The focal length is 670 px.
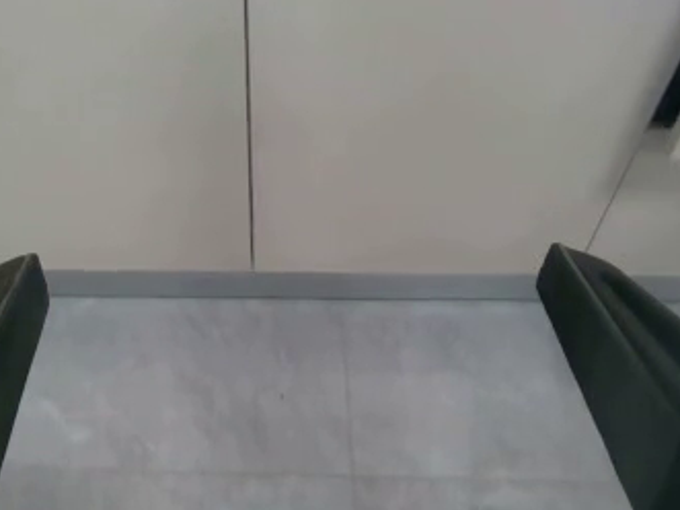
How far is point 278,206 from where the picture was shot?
79.7 centimetres

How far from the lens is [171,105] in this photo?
0.684 metres

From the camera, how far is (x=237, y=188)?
77.1 cm

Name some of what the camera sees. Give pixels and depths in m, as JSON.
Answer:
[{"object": "cupboard doors", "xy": [249, 91], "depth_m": 0.680}, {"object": "grey floor", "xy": [270, 461], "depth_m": 0.810}]

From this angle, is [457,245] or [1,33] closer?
[1,33]

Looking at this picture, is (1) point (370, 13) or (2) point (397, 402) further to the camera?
(2) point (397, 402)

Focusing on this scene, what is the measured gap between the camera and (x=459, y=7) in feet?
2.091

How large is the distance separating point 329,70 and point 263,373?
16.82 inches

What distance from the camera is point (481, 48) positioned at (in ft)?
2.197

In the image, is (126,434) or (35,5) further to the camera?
(126,434)

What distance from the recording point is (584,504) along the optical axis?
0.816 meters

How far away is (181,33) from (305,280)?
1.449ft

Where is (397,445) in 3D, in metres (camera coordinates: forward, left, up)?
(0.843, -0.072, -0.242)

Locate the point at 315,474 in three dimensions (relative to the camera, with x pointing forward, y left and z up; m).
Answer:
(0.803, 0.030, -0.270)

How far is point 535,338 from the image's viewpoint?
98.4 cm

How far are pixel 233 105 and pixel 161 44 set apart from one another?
0.314 feet

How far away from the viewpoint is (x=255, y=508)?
30.04 inches

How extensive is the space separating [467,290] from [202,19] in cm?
56.9
